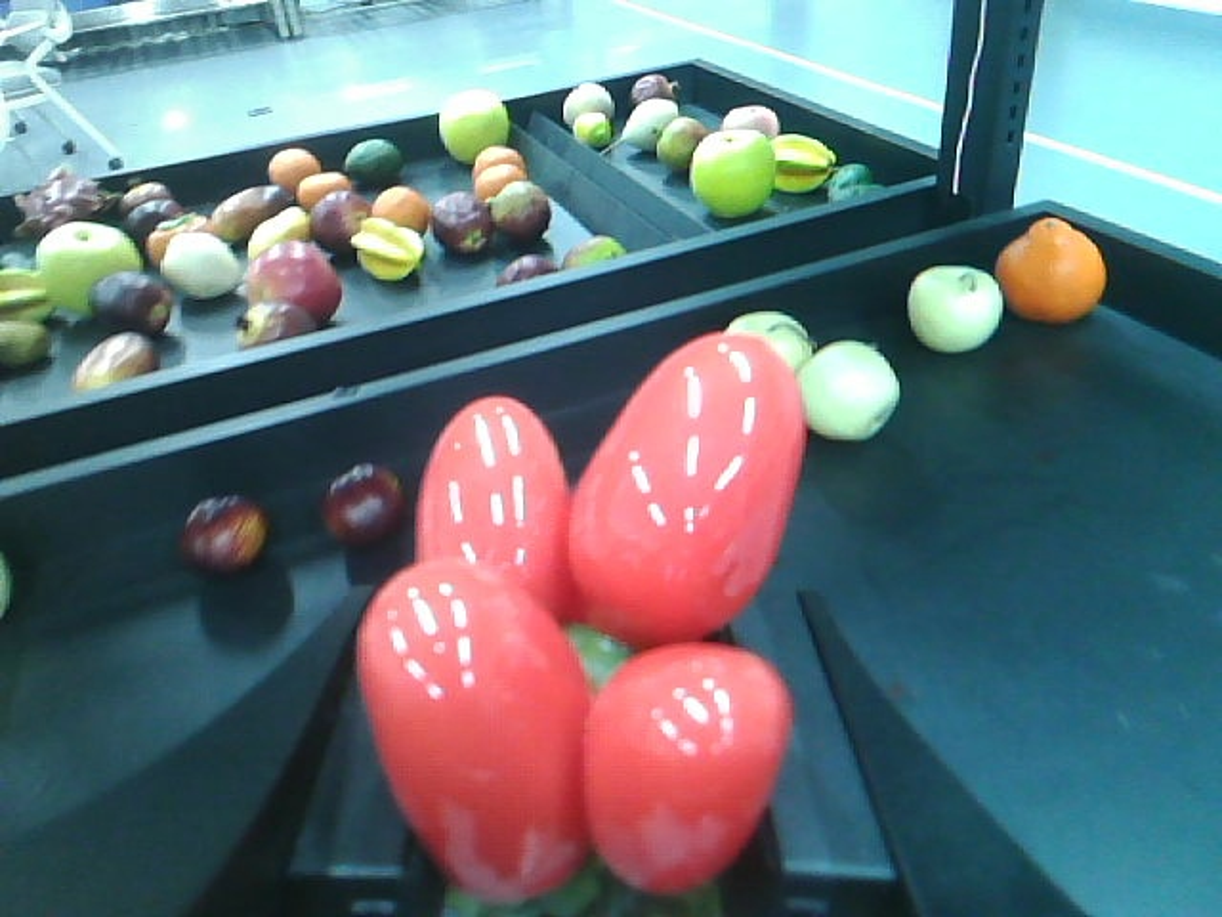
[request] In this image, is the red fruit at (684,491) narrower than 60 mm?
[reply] yes
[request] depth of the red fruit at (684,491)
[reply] 10.8 cm
